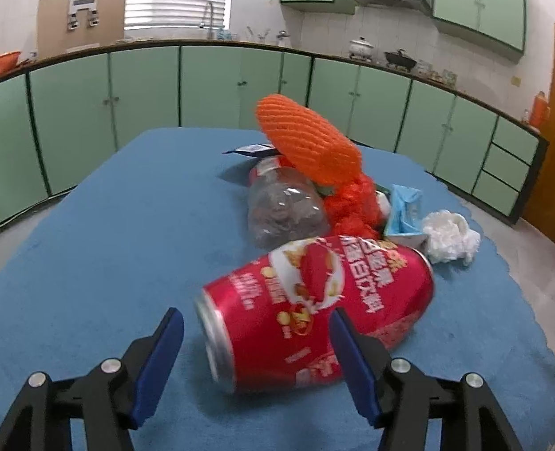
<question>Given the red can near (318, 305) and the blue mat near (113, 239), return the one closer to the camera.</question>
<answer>the red can</answer>
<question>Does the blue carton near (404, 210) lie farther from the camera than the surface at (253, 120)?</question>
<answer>no</answer>
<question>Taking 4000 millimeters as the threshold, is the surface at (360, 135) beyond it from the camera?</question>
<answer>no</answer>
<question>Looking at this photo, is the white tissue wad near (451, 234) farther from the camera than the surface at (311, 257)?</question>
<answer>yes</answer>
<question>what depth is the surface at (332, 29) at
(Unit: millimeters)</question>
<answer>2351 millimeters</answer>
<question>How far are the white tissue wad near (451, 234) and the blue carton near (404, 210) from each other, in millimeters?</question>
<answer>56 millimeters</answer>
